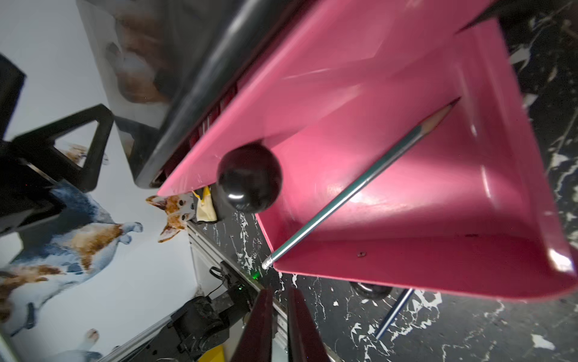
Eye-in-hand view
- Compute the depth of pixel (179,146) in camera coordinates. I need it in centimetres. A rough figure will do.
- 8 cm.
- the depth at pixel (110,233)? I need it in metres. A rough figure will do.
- 0.52 m.
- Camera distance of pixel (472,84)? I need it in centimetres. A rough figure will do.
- 9 cm.
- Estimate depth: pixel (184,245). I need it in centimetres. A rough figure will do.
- 67 cm.
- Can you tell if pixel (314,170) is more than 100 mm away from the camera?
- Yes.
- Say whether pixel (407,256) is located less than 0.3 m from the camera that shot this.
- Yes.
